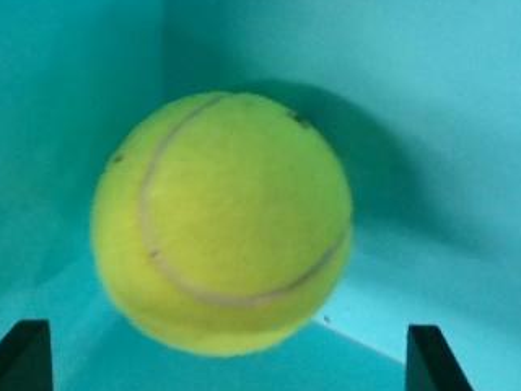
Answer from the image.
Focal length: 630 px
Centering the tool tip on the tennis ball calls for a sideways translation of 2 millimetres left.
